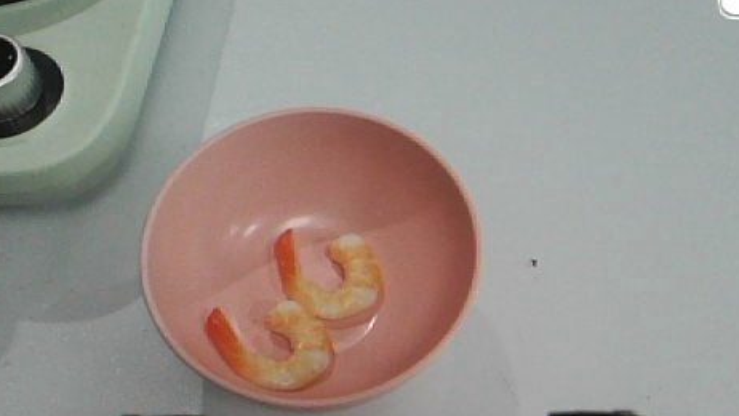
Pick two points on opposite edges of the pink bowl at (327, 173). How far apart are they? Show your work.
Physical span ≈ 13.1 cm
Opposite edges: (143, 259), (479, 259)
Span in the image = 479 - 143 = 336 px
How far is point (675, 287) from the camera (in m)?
0.36
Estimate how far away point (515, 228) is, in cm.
37.9
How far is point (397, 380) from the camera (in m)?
0.28
